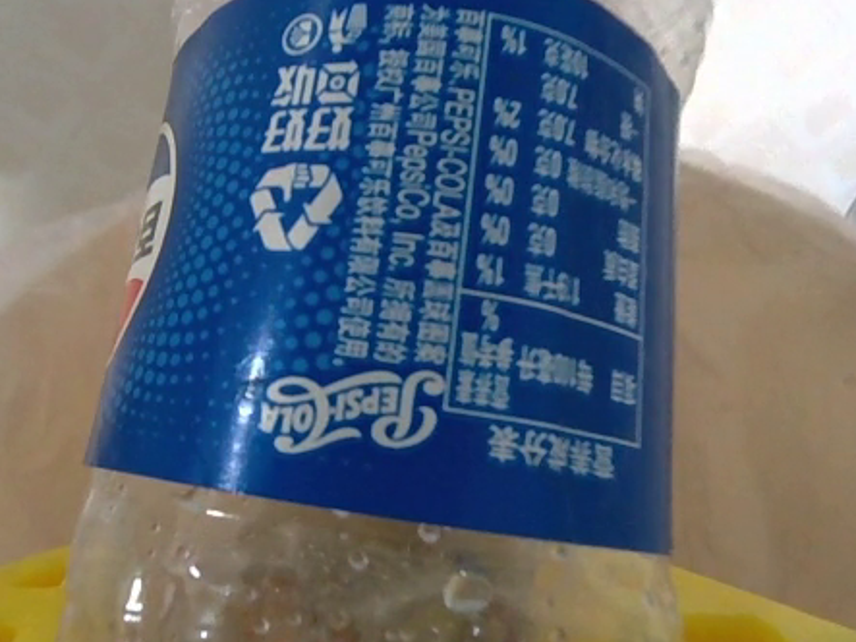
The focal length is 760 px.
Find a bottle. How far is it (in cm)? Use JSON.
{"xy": [377, 523], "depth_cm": 5.5}
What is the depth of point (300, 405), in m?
0.057
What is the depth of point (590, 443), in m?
0.061
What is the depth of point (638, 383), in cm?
6.6
